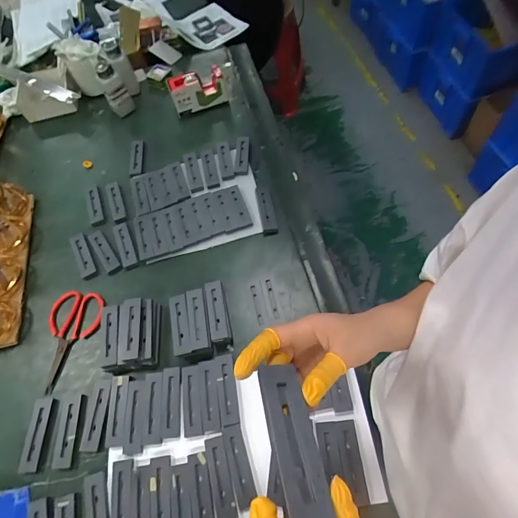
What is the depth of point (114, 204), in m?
0.803
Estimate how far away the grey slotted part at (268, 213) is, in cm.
75.1
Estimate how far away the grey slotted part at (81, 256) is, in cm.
74.4
